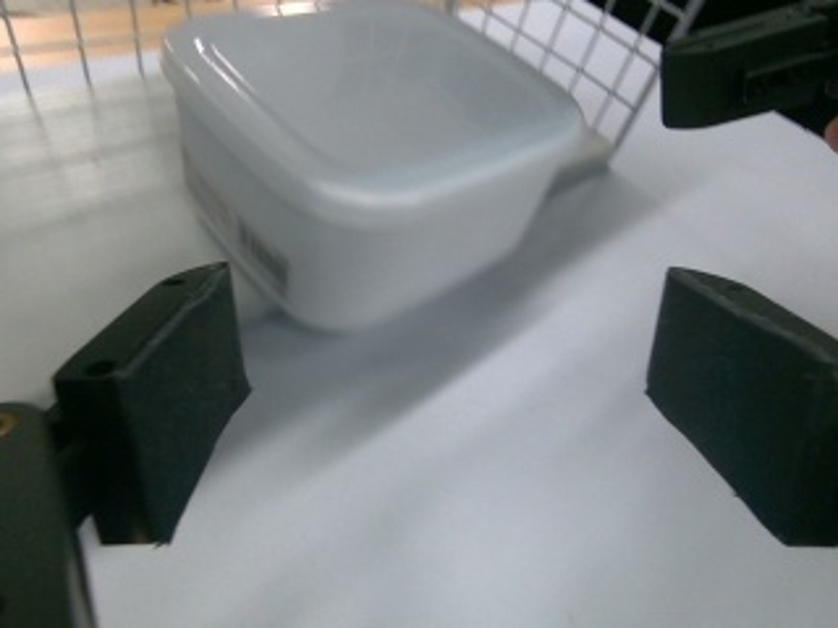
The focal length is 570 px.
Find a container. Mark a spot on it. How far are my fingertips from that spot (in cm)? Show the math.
Where the fingertips would meet: pixel (459, 324), depth ≈ 11.2 cm
Container: pixel (378, 158), depth ≈ 16.3 cm
Ahead = object depth - fingertip depth = 16.3 - 11.2 = 5.1 cm
Right of the fingertips ≈ -1.9 cm
Down from the fingertips ≈ -4.7 cm
Total distance = √(ahead² + right² + down²) = √(5.1² + (-1.9)² + (-4.7)²) = 7.2 cm
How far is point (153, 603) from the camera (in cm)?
14.7
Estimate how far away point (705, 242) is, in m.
0.314
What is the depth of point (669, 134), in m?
0.392
